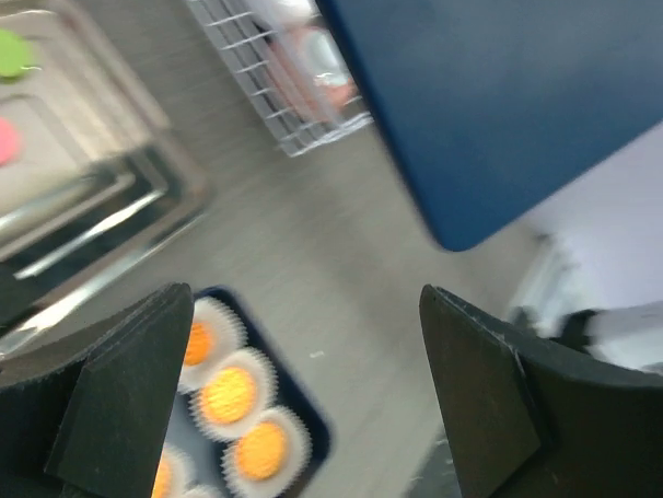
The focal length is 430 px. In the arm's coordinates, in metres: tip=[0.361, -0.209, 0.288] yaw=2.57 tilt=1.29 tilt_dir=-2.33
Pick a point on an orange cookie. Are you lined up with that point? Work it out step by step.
Orange cookie: pixel (260, 449)
Where the gripper would land if lowered vertically: (134, 354)
Gap right in the image ≈ 0.116 m
Gap up in the image ≈ -0.079 m
Image right, in the arm's axes = (cos(yaw), sin(yaw)) = (cos(2.57), sin(2.57)) = (-0.841, 0.541)
Image up, in the arm's axes = (-sin(yaw), cos(yaw)) = (-0.541, -0.841)
Move = gap right · image right + gap up · image up = 0.116 · (-0.841, 0.541) + (-0.079) · (-0.541, -0.841) = (-0.055, 0.129) m
Target = tip + move = (0.361, -0.209) + (-0.055, 0.129) = (0.306, -0.080) m
Length of the move = √((-0.055)² + 0.129²) = 0.140 m
Lined up (within 0.02 m)? 0.140 ≥ 0.02, so no
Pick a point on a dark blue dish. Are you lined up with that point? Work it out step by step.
Dark blue dish: pixel (185, 437)
Where the gripper would land if lowered vertically: (134, 354)
Gap right in the image ≈ 0.047 m
Gap up in the image ≈ -0.066 m
Image right, in the arm's axes = (cos(yaw), sin(yaw)) = (cos(2.57), sin(2.57)) = (-0.841, 0.541)
Image up, in the arm's axes = (-sin(yaw), cos(yaw)) = (-0.541, -0.841)
Move = gap right · image right + gap up · image up = 0.047 · (-0.841, 0.541) + (-0.066) · (-0.541, -0.841) = (-0.004, 0.081) m
Target = tip + move = (0.361, -0.209) + (-0.004, 0.081) = (0.357, -0.128) m
Length of the move = √((-0.004)² + 0.081²) = 0.081 m
Lined up (within 0.02 m)? 0.081 ≥ 0.02, so no
